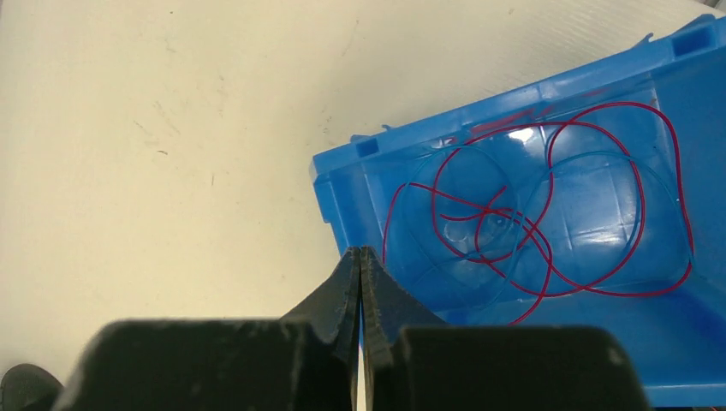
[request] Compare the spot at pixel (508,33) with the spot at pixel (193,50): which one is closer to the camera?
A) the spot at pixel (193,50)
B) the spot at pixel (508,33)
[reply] B
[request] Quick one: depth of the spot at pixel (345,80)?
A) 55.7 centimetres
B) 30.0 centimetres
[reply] B
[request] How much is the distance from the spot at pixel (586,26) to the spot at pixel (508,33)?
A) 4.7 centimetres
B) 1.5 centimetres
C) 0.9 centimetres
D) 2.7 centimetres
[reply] A
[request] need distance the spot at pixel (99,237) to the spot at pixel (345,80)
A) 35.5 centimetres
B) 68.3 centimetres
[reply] A
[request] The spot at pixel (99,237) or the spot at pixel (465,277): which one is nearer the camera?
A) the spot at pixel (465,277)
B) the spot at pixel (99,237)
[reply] A
